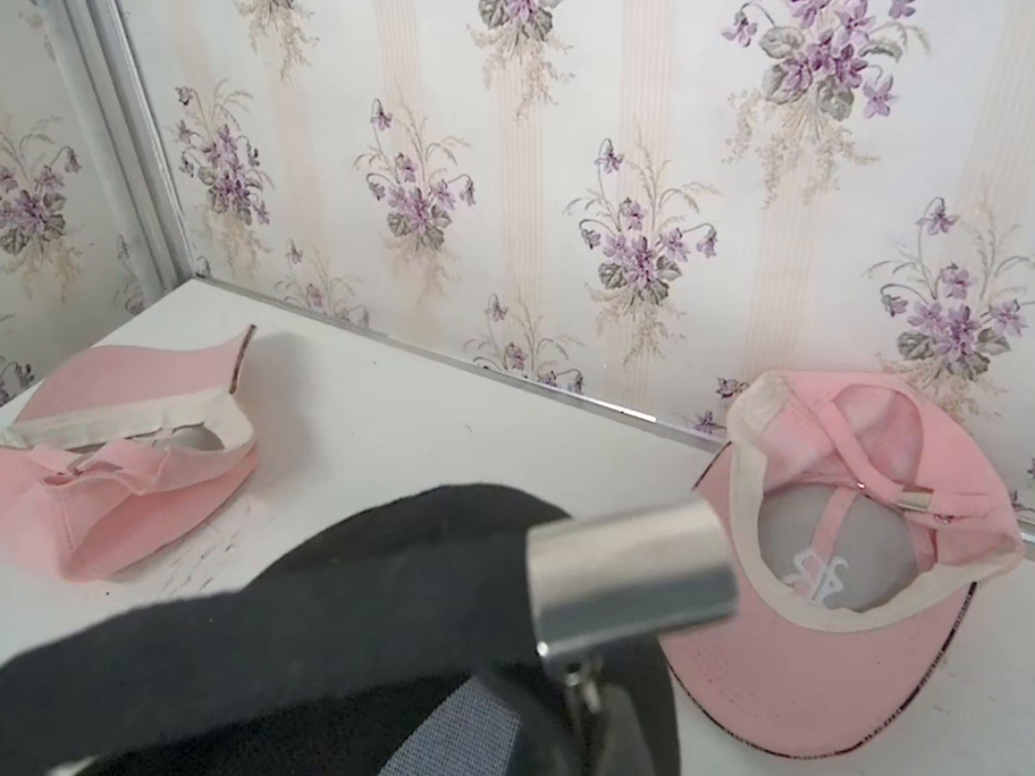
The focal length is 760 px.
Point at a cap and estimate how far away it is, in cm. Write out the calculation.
Position in the image: (859, 502)
Edges: (701, 708), (934, 405)
Apparent size = sqrt((934 - 701)**2 + (708 - 405)**2) = 382 px
Actual size ~ 26.1 cm
Depth = focal length * actual size / apparent size = 760 * 26.1 / 382 = 51.9 cm
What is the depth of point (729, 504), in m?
0.514
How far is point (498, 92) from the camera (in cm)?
60.2
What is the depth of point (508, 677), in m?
0.089
